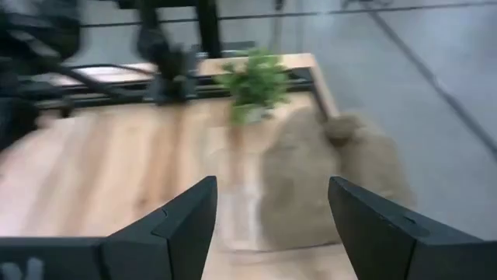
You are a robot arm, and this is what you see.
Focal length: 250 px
The tan hat at <311, 179>: left or right of the hand? Use a full sentence. Answer: In the photo, the tan hat at <311, 179> is found to the right of the gripper.
how far forward along the tool axis is the tan hat at <311, 179> relative to the finger tips
A rough figure will do. Use a full sentence. Answer: Projected onto the approach axis, the distance from the fingertips to the tan hat at <311, 179> comes to 35 cm.
